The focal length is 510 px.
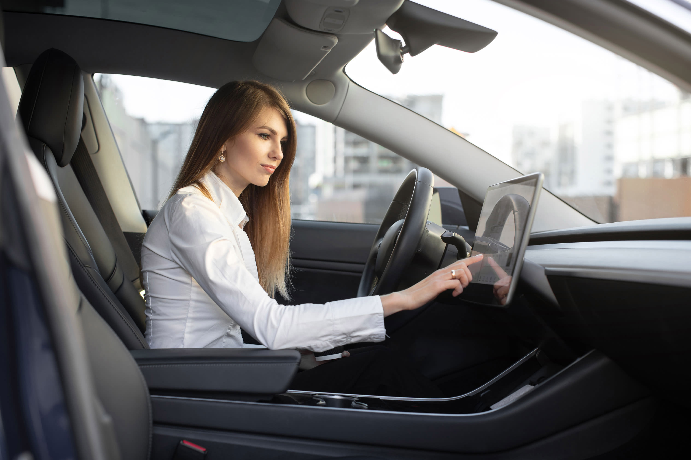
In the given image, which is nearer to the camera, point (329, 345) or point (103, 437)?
point (103, 437)

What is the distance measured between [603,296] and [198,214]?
32.4 inches

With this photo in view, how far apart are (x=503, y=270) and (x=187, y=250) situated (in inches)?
25.3

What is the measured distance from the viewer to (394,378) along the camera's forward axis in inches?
49.6

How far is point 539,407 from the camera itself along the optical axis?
1115 millimetres

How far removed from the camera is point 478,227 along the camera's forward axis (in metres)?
1.28

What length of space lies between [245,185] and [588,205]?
1.06m

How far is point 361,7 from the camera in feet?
4.39

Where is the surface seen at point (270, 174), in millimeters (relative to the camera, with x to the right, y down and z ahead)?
(-207, -153, 1389)

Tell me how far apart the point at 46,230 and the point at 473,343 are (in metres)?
1.55

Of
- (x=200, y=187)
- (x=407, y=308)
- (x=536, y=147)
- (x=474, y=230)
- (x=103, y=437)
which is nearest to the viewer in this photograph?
(x=103, y=437)

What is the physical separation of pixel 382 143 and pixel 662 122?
0.89 metres

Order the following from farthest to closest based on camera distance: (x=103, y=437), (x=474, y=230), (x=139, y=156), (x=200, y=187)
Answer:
(x=139, y=156) > (x=474, y=230) > (x=200, y=187) > (x=103, y=437)

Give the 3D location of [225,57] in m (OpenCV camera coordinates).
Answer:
(-0.44, -0.64, 1.88)

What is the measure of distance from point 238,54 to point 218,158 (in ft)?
2.22

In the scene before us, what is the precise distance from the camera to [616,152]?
173 centimetres

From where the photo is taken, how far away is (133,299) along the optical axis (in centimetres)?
146

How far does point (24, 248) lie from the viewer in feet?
1.37

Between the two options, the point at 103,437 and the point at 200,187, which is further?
the point at 200,187

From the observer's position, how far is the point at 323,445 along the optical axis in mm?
1019

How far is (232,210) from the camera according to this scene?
1284 millimetres

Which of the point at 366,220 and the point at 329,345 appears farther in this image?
the point at 366,220

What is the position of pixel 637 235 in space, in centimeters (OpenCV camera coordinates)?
(58, 1, 100)
